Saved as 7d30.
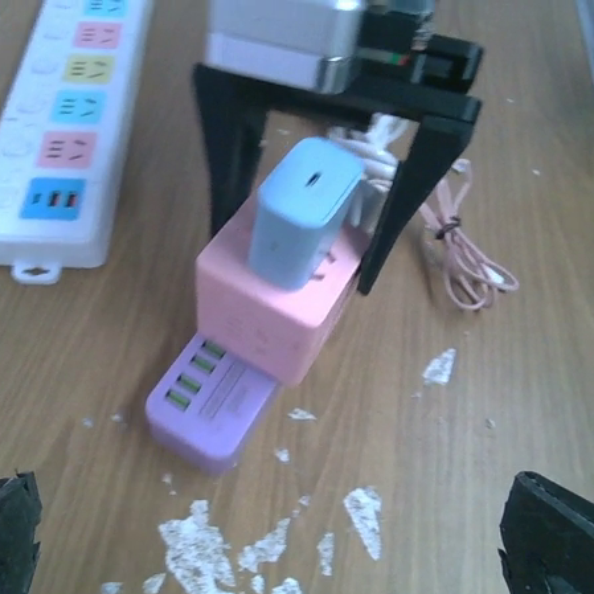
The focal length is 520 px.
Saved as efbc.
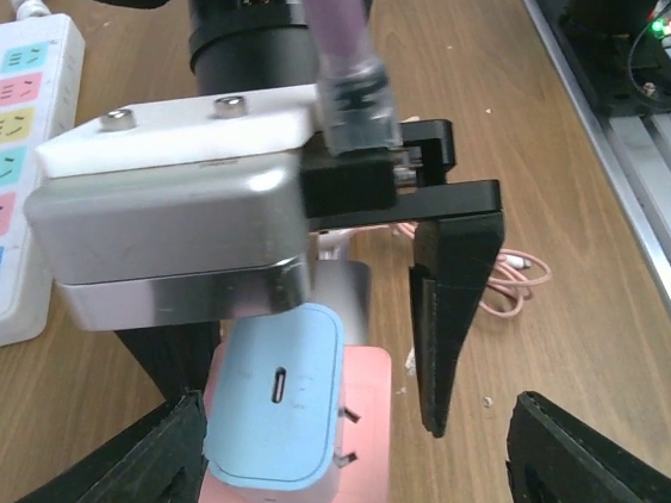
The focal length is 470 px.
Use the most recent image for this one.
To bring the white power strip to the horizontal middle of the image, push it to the right.
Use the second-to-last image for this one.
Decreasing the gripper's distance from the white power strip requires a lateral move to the left.
